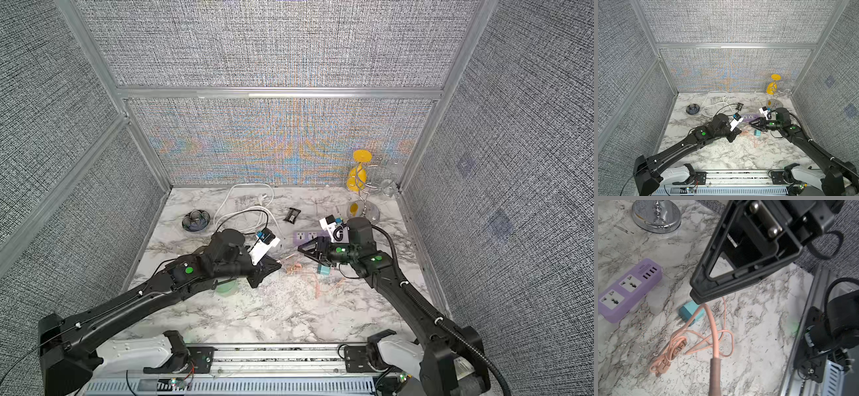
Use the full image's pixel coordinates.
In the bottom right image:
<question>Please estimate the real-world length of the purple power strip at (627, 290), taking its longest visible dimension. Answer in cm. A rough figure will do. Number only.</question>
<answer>16</answer>
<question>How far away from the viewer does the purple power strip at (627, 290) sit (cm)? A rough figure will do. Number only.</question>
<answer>33</answer>
